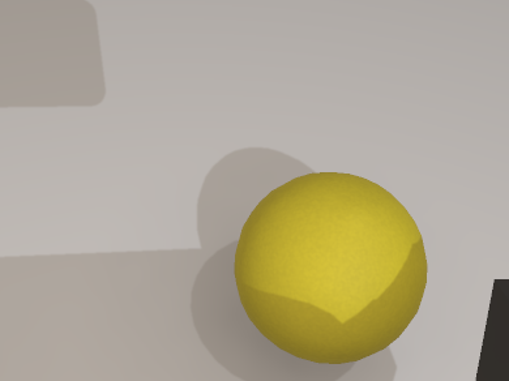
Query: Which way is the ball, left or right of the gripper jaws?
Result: right
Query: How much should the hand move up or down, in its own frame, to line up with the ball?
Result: 0.3 cm up
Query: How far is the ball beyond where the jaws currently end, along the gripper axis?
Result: 1.5 cm
